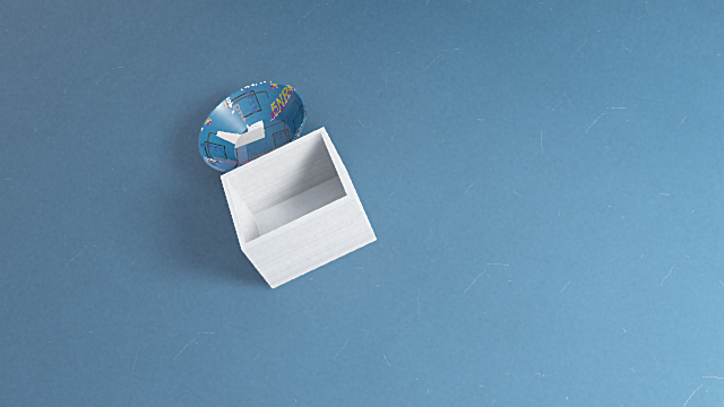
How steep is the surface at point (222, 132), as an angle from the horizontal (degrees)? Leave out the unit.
48

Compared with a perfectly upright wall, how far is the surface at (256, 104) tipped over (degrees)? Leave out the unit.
42

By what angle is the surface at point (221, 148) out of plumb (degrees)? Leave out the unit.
42

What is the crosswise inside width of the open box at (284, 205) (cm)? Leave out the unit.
8.6

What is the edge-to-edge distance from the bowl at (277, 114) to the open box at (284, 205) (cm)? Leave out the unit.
2.4

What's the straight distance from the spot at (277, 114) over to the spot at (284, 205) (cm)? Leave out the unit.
12.4

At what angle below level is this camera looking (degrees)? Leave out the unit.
50

